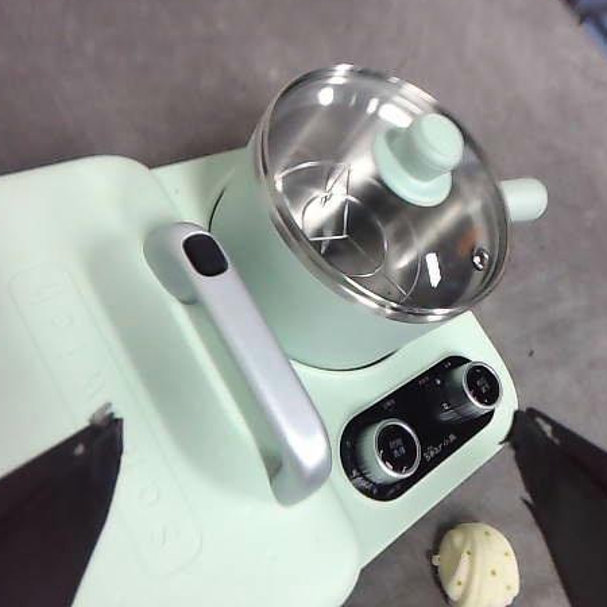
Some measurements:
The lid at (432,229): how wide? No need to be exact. about 4 in
